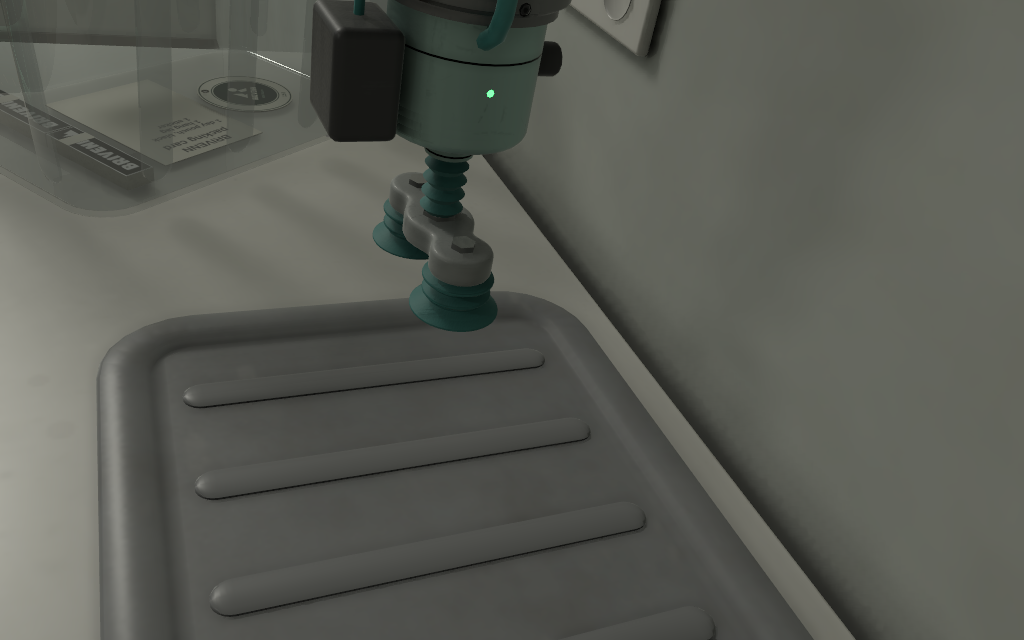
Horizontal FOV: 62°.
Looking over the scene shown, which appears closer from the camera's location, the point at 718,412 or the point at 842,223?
the point at 842,223

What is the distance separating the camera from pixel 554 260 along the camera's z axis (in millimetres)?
663

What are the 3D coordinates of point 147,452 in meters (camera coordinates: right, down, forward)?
(-0.173, 0.063, 0.404)

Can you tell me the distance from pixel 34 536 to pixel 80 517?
0.065 feet

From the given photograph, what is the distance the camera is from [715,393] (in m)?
0.53

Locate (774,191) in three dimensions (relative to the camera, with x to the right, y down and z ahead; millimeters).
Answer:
(142, -70, 461)

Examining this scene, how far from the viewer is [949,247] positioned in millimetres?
364

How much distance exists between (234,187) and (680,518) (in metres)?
0.44

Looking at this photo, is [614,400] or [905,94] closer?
[905,94]

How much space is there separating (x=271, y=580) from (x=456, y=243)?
0.17 meters

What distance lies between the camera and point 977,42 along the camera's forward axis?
0.34m

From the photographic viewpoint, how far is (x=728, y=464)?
51.9cm

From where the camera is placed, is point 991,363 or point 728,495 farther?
point 728,495

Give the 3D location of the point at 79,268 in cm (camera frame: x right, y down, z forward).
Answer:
(-28.1, -3.4, 55.2)

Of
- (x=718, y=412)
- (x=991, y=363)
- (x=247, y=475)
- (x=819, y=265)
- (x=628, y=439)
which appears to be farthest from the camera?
(x=718, y=412)

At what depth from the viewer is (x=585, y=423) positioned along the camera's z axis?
1.567 ft

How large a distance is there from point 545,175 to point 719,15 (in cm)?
25.0

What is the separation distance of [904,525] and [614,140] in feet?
1.07

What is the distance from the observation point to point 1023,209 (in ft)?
1.09

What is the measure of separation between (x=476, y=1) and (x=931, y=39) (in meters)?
0.23

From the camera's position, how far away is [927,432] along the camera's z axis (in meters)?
0.38

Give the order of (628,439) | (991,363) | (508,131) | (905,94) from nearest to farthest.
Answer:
1. (508,131)
2. (991,363)
3. (905,94)
4. (628,439)

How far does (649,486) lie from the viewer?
44.8 centimetres
